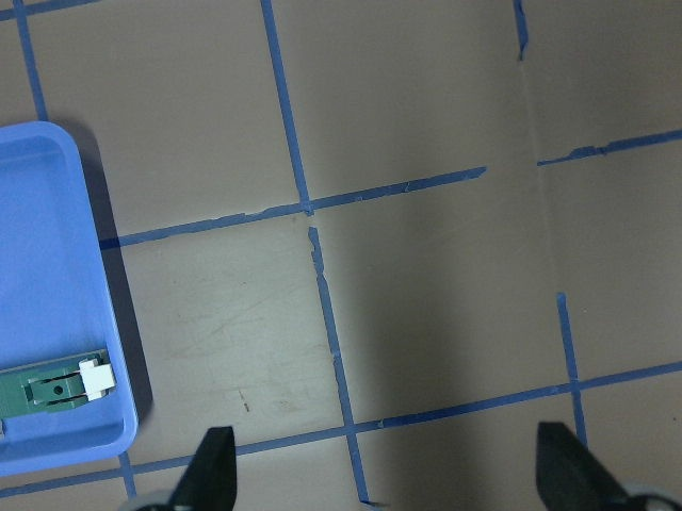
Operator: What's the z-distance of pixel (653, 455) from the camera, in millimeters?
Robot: ~524 mm
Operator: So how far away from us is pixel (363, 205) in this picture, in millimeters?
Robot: ~498 mm
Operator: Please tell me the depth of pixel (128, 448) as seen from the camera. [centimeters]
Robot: ~51.7 cm
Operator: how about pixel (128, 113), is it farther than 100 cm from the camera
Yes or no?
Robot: No
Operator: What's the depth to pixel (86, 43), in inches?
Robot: ~19.0 in
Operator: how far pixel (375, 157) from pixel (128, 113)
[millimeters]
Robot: ~248 mm
